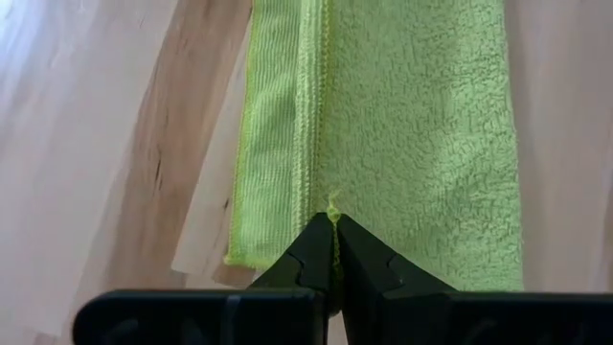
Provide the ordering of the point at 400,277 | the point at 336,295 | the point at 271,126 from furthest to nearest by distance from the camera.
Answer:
the point at 271,126, the point at 336,295, the point at 400,277

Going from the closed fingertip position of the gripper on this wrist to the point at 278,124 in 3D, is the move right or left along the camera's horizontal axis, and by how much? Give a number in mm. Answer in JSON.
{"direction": "left", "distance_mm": 26}

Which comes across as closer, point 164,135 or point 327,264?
point 327,264

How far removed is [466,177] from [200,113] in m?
0.150

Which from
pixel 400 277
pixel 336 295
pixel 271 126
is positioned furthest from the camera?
pixel 271 126

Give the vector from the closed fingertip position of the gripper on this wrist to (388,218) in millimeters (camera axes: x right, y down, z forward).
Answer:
(31, 3, 50)

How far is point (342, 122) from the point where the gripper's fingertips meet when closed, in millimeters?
72

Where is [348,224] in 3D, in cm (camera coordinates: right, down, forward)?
(1.2, 1.5, 9.3)

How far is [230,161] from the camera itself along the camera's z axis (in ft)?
0.570

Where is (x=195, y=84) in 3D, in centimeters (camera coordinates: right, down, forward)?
(-6.5, -5.2, 17.8)

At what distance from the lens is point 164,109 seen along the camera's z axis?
0.576ft

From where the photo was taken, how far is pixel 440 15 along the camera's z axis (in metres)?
0.176

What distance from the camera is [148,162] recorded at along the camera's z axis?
0.172m

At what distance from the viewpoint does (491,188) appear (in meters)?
0.161

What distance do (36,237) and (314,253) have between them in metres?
0.175

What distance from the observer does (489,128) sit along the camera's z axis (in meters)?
0.166

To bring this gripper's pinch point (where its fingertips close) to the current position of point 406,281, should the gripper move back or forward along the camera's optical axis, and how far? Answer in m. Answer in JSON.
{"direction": "back", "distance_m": 0.048}

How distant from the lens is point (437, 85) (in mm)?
171

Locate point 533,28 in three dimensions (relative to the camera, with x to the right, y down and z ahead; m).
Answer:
(0.138, -0.090, 0.189)

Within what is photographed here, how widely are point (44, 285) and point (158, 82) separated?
0.409ft

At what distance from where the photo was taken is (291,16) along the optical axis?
0.174m

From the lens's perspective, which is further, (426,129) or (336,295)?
(426,129)

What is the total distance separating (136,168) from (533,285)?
230 millimetres

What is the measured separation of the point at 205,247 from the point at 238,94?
8.8 cm

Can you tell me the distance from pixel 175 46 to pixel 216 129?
56 millimetres

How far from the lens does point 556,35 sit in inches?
7.43
